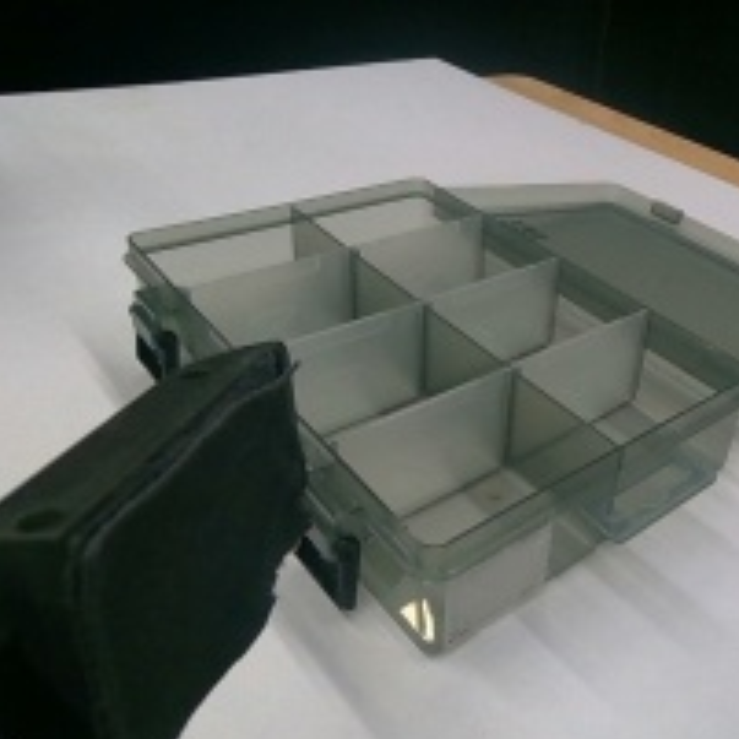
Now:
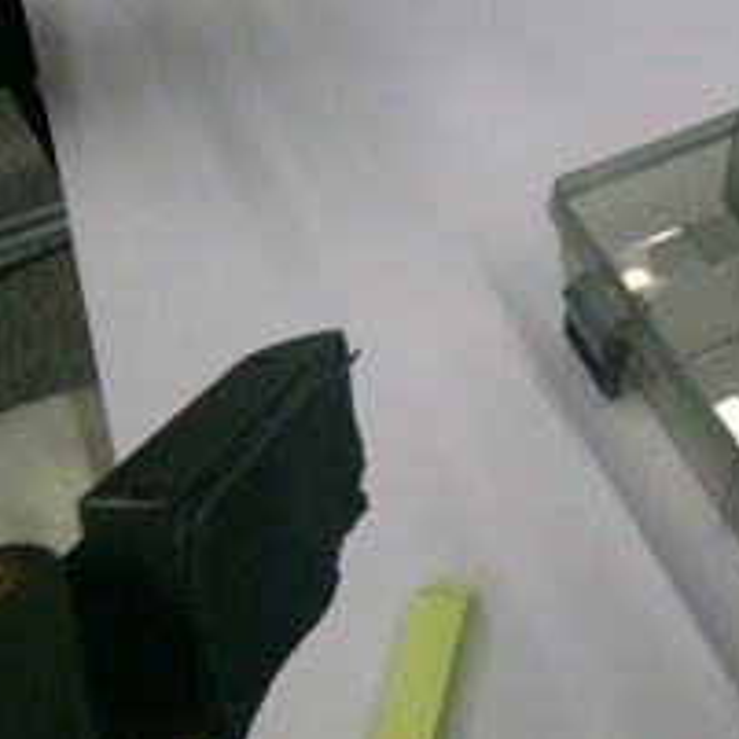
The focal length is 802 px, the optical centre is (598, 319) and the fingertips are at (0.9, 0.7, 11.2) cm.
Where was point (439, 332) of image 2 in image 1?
[25, 372]
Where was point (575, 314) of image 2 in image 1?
[140, 327]
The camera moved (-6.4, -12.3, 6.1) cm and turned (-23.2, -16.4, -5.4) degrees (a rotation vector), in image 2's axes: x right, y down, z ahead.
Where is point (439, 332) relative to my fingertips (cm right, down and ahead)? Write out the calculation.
Same point in image 1: (25, 372)
Lens distortion: small
Corrected for the turn = (25, 372) rotated by (23.2, 16.4, 5.4) degrees = (309, 10)
Shift in y = 10 - 332 = -322 px
Pixels from centre = 10 - 319 = -309 px
Depth = (focal length * move down - pixels from centre * move ahead) / shift = (802 * (-12.3) - (-309) * 6.1) / (-322) = (-9864.6 - (-1884.9)) / (-322) = -7979.7 / (-322) = 24.8 cm
Right of the camera = (x - centre x) * depth / focal length = (439 - 598) * 24.8 / 802 = -4.9 cm
Down from the camera = (y - centre y) * depth / focal length = (332 - 319) * 24.8 / 802 = 0.4 cm
Offset = (right, down, depth) - fingertips = (-4.9, 0.4, 24.8) - (0.9, 0.7, 11.2) = (-5.8, -0.3, 13.6) cm
If I closed now, would that point be between the fingertips? no
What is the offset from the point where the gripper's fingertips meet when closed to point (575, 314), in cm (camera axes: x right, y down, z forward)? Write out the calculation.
Same point in image 1: (140, 327)
Lens distortion: small
Corrected for the turn = (140, 327) rotated by (23.2, 16.4, 5.4) degrees = (401, -31)
Shift in y = -31 - 314 = -345 px
Pixels from centre = -31 - 319 = -350 px
Depth = (focal length * move down - pixels from centre * move ahead) / shift = (802 * (-12.3) - (-350) * 6.1) / (-345) = (-9864.6 - (-2135)) / (-345) = -7729.6 / (-345) = 22.4 cm
Right of the camera = (x - centre x) * depth / focal length = (575 - 598) * 22.4 / 802 = -0.6 cm
Down from the camera = (y - centre y) * depth / focal length = (314 - 319) * 22.4 / 802 = -0.1 cm
Offset = (right, down, depth) - fingertips = (-0.6, -0.1, 22.4) - (0.9, 0.7, 11.2) = (-1.5, -0.8, 11.2) cm
If I closed now, would that point be between the fingertips? no
